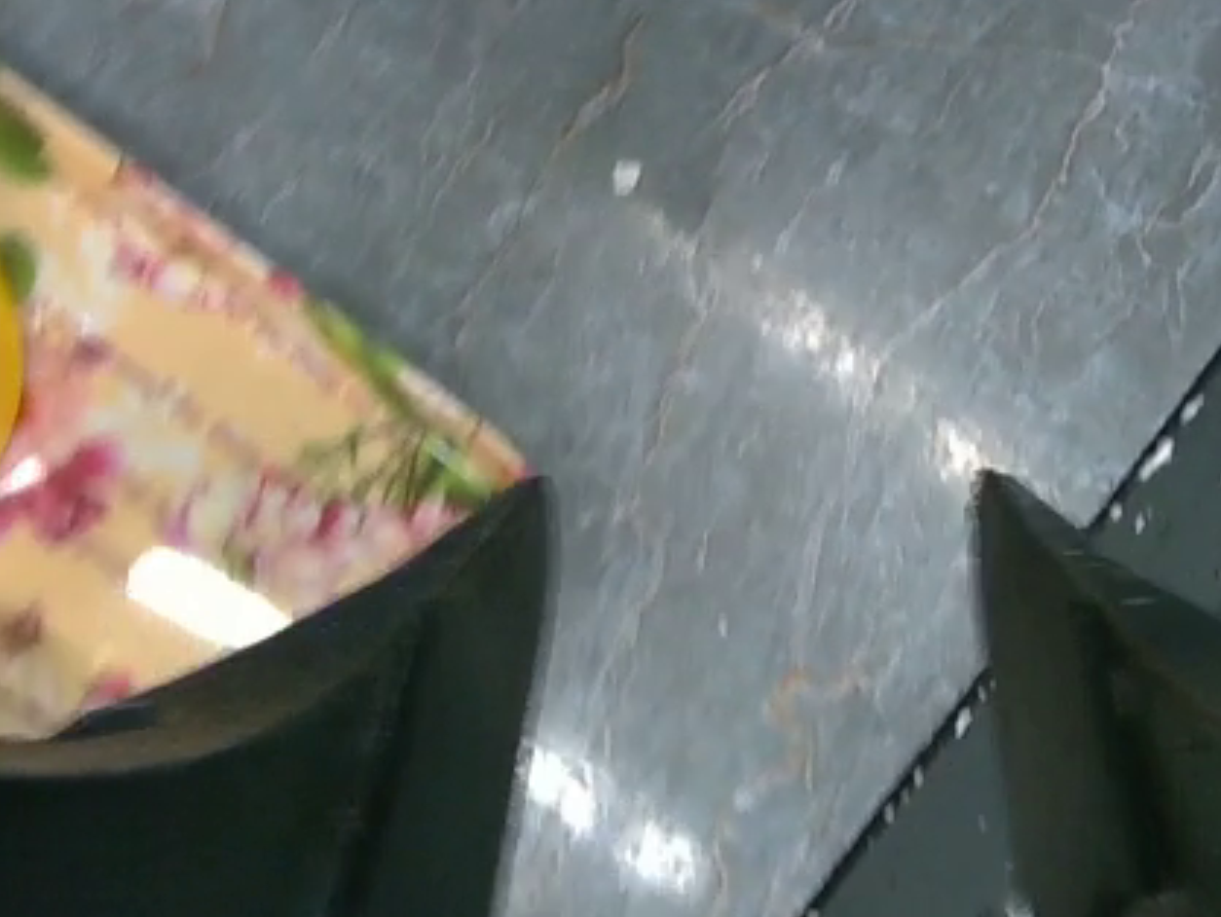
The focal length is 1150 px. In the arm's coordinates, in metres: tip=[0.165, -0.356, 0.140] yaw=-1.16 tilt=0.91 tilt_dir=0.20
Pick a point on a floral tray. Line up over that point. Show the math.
Floral tray: pixel (264, 451)
Spot straight below the gripper: (634, 446)
Offset right in the picture ≈ -0.080 m
Offset up in the picture ≈ 0.001 m
Picture right, in the arm's axes = (cos(yaw), sin(yaw)) = (cos(-1.16), sin(-1.16)) = (0.399, -0.917)
Picture up, in the arm's axes = (-sin(yaw), cos(yaw)) = (0.917, 0.399)
Move = offset right × picture right + offset up × picture up = -0.080 × (0.399, -0.917) + 0.001 × (0.917, 0.399) = (-0.031, 0.074) m
Goal = tip + move = (0.165, -0.356) + (-0.031, 0.074) = (0.134, -0.282) m
Length of the move = √((-0.031)² + 0.074²) = 0.080 m
Lined up to begin with (within 0.02 m)? 0.080 ≥ 0.02, so no
